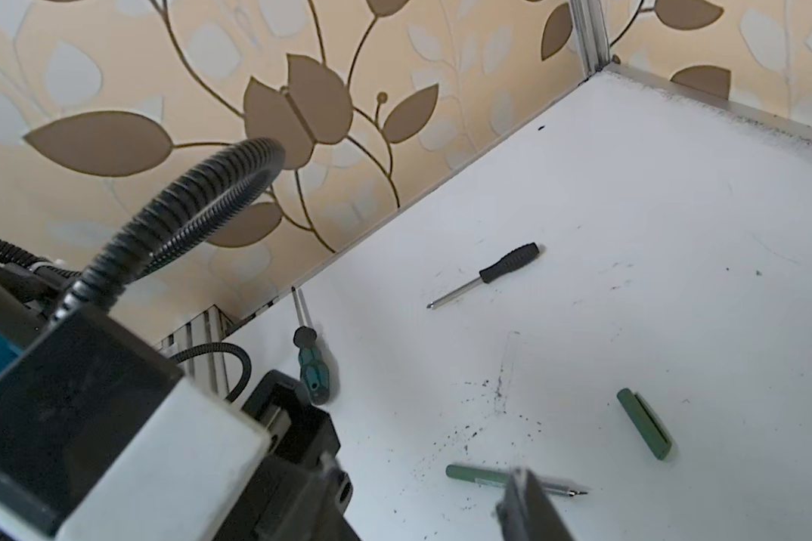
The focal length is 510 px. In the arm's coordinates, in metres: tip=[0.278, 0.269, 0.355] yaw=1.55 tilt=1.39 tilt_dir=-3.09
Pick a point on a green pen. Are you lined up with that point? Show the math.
Green pen: at (469, 474)
Spot straight below the gripper: below the picture
Error right in the picture ~ -0.078 m
Error up in the picture ~ 0.173 m
Picture right, in the arm's axes = (cos(yaw), sin(yaw)) = (cos(1.55), sin(1.55)) = (0.021, 1.000)
Picture up, in the arm's axes = (-sin(yaw), cos(yaw)) = (-1.000, 0.021)
Move = error right * picture right + error up * picture up = -0.078 * (0.021, 1.000) + 0.173 * (-1.000, 0.021) = (-0.175, -0.074) m
New position = tip + move = (0.278, 0.269) + (-0.175, -0.074) = (0.103, 0.195) m
Length of the move = sqrt((-0.175)**2 + (-0.074)**2) = 0.190 m
Lined up (within 0.02 m)? 0.190 >= 0.02, so no
